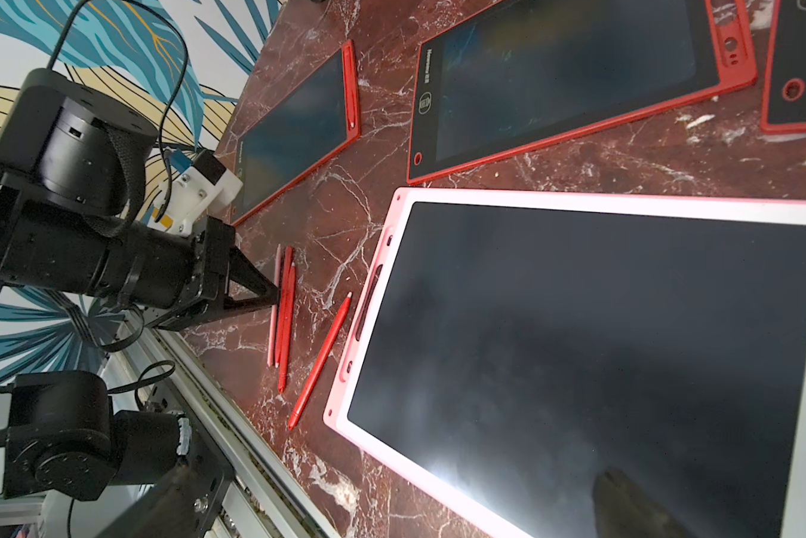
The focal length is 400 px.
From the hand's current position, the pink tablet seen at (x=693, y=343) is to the right.
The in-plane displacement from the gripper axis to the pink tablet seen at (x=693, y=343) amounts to 14 centimeters to the right and 3 centimeters down.
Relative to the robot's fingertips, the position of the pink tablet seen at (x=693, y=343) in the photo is higher.
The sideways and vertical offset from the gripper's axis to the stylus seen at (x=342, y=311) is 4 centimeters to the left and 10 centimeters down.
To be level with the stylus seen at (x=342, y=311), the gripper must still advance 22 centimeters.
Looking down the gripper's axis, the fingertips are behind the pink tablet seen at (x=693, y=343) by 9 centimeters.
